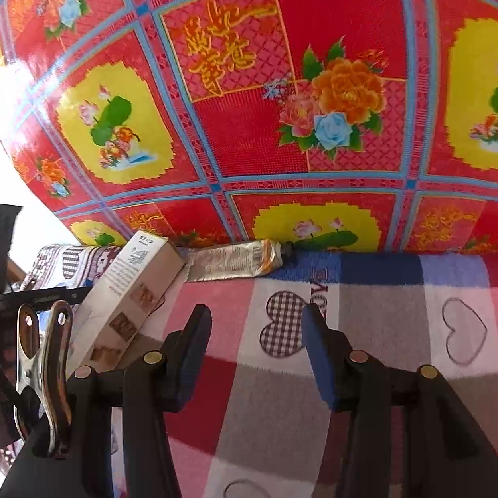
### Figure out whether the red floral cloth or the checked blanket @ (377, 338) is nearer the camera. Reply in plain English.
the red floral cloth

### Can you estimate how wide the squeezed metallic tube actually is? Reply in plain English.
Around 3cm across.

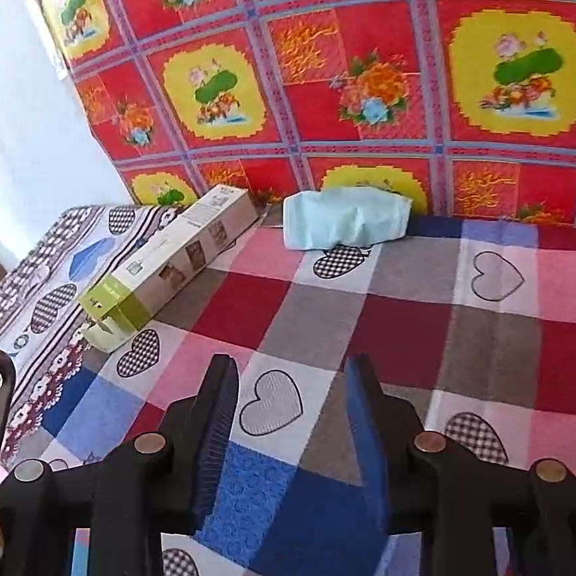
### Can you estimate how wide the mask actually is? Reply in plain English.
Around 6cm across.

